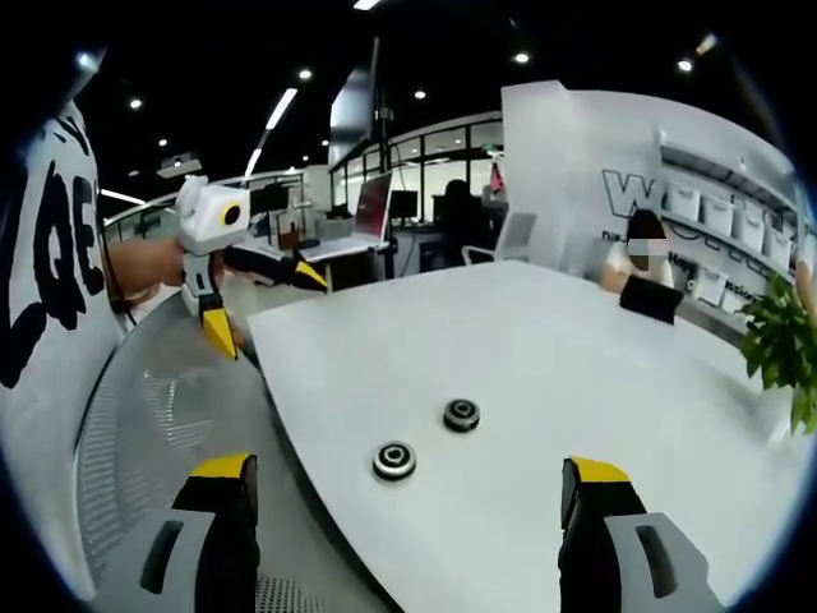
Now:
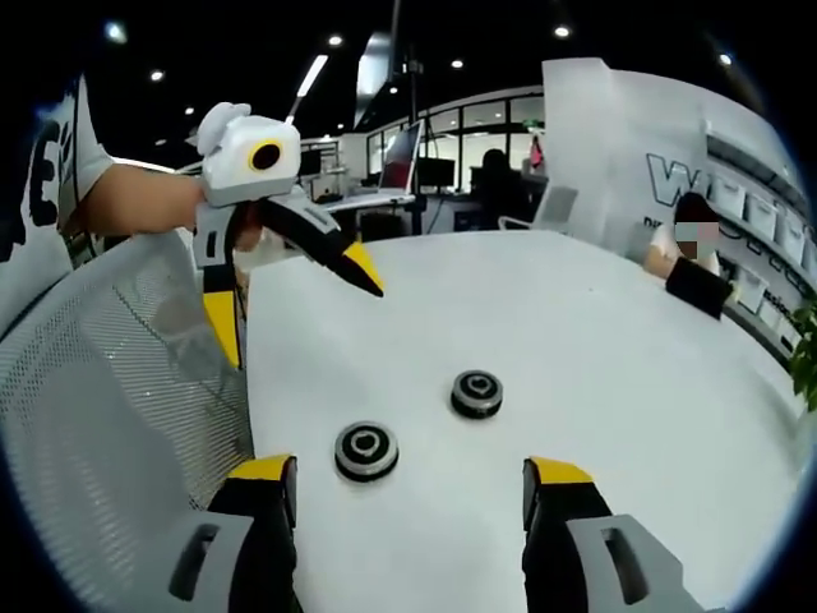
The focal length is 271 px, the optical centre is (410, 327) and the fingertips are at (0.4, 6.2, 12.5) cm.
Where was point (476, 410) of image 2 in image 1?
[462, 426]
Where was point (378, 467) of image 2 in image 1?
[405, 470]
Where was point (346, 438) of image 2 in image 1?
[381, 452]
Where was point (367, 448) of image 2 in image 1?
[395, 458]
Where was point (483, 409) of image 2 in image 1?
[466, 425]
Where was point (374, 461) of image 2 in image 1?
[401, 466]
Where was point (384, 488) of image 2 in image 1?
[409, 485]
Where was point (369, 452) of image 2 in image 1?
[397, 460]
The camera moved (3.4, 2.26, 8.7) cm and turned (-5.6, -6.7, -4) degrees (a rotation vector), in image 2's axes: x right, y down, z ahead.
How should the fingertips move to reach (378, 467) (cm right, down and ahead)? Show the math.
Same point in image 1: (405, 470)
Lens distortion: small
Corrected for the turn = (405, 470) rotated by (5.6, 6.7, 4) degrees = (428, 438)
Disparity in x = 428 - 378 = 50 px
Pixels from centre = 428 - 410 = 18 px
Depth = (focal length × move right - pixels from centre × move ahead) / disparity = (271 × 3.4 - 18 × 8.7) / 50 = (921.4 - 156.6) / 50 = 764.8 / 50 = 15.3 cm
Right of the camera ≈ -2.0 cm
Down from the camera ≈ 8.8 cm
From the fingertips = (right, down, depth) - fingertips = (-2.0, 8.8, 15.3) - (0.4, 6.2, 12.5) = (-2.4, 2.6, 2.8) cm
Between the fingers? no
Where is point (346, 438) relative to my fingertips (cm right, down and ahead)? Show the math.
Same point in image 1: (381, 452)
Lens distortion: small
Corrected for the turn = (381, 452) rotated by (5.6, 6.7, 4) degrees = (406, 419)
Disparity in x = 406 - 346 = 60 px
Pixels from centre = 406 - 410 = -4 px
Depth = (focal length × move right - pixels from centre × move ahead) / disparity = (271 × 3.4 - (-4) × 8.7) / 60 = (921.4 - (-34.8)) / 60 = 956.2 / 60 = 15.9 cm
Right of the camera ≈ -4.1 cm
Down from the camera ≈ 7.1 cm
From the fingertips = (right, down, depth) - fingertips = (-4.1, 7.1, 15.9) - (0.4, 6.2, 12.5) = (-4.5, 0.9, 3.4) cm
Between the fingers? no
